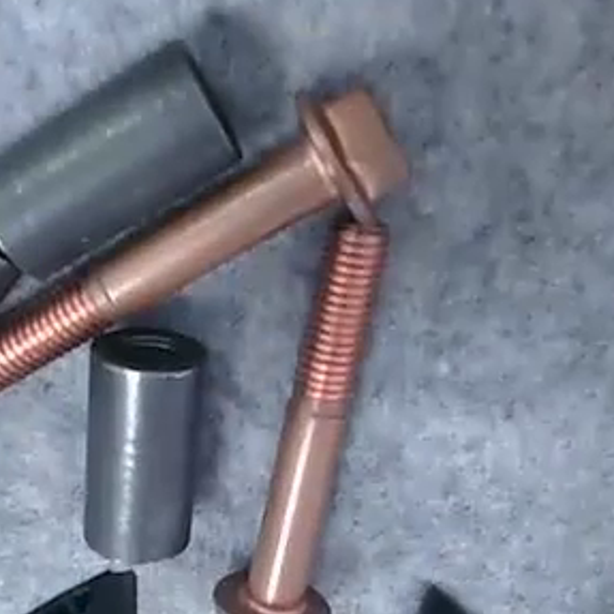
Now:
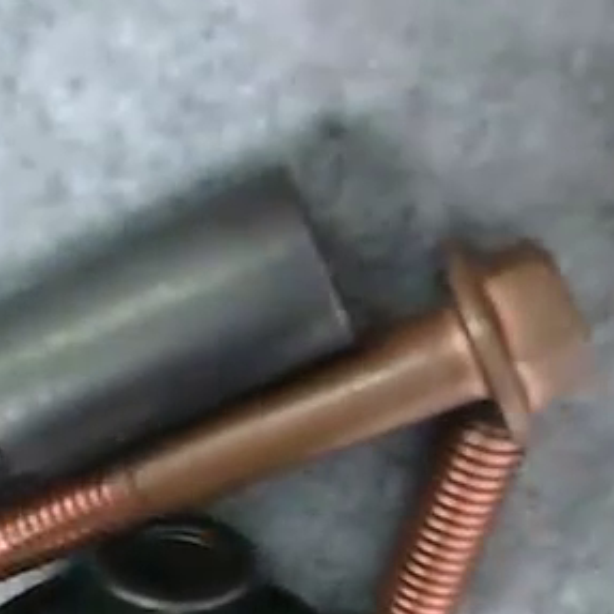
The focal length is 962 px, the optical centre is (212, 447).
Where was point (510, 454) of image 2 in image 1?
[377, 246]
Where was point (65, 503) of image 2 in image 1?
[57, 307]
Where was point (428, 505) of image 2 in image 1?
[324, 295]
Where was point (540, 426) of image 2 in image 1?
[400, 230]
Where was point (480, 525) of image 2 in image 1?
[364, 304]
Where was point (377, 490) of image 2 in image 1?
[290, 298]
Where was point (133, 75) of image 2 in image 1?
out of view
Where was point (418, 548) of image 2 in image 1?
[321, 330]
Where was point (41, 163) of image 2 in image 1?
[20, 62]
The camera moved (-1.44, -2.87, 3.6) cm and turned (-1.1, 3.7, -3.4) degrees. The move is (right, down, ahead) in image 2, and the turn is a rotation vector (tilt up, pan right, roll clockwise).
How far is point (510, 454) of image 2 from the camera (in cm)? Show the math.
Match in image 1: (377, 246)
Lens distortion: small
Without the rotation = (377, 246) rotated by (1.1, -3.7, 3.4) degrees = (326, 237)
Disparity in y = 237 − 454 = -217 px
Pixels from centre = 237 − 447 = -210 px
Depth = (focal length × move down − pixels from centre × move ahead) / disparity = (962 × (-2.87) − (-210) × 3.6) / (-217) = (-2760.94 − (-756)) / (-217) = -2004.94 / (-217) = 9.2 cm
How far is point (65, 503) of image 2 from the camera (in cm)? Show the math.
Match in image 1: (57, 307)
Lens distortion: small
Without the rotation = (57, 307) rotated by (1.1, -3.7, 3.4) degrees = (1, 275)
Disparity in y = 275 − 503 = -228 px
Pixels from centre = 275 − 447 = -172 px
Depth = (focal length × move down − pixels from centre × move ahead) / disparity = (962 × (-2.87) − (-172) × 3.6) / (-228) = (-2760.94 − (-619.2)) / (-228) = -2141.74 / (-228) = 9.4 cm
